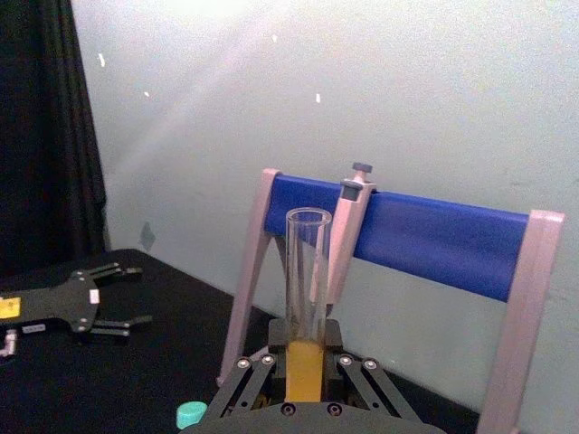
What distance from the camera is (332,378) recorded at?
0.435 ft

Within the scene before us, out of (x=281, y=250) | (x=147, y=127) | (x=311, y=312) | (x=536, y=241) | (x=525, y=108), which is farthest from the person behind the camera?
(x=147, y=127)

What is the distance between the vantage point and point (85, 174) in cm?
90.9

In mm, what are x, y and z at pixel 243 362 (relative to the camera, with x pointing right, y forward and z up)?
(-17, 136, -55)

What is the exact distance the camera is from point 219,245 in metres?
0.69

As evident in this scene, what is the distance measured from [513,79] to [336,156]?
0.706ft

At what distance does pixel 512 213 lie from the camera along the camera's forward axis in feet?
0.89

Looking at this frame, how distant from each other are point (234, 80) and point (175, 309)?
40.4cm

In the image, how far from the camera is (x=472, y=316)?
0.41 meters

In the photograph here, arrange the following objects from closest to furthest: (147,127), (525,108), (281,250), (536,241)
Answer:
1. (536,241)
2. (525,108)
3. (281,250)
4. (147,127)

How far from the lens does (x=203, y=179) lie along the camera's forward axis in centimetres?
68.1

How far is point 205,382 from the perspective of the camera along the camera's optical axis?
0.46 metres

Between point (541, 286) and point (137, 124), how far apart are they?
77.8cm

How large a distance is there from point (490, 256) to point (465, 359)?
216 mm

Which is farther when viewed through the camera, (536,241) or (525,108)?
(525,108)

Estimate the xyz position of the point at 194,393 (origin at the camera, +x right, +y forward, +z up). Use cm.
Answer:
(-11.5, 43.6, -21.8)

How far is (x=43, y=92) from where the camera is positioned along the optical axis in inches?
33.03

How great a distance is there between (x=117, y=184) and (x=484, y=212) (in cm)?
85.0

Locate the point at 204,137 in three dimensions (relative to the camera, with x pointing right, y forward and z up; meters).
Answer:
(-0.153, 0.654, 0.146)

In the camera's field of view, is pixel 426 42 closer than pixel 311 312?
No

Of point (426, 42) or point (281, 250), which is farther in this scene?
point (281, 250)

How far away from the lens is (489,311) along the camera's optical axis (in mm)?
400

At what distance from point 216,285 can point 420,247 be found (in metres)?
0.50
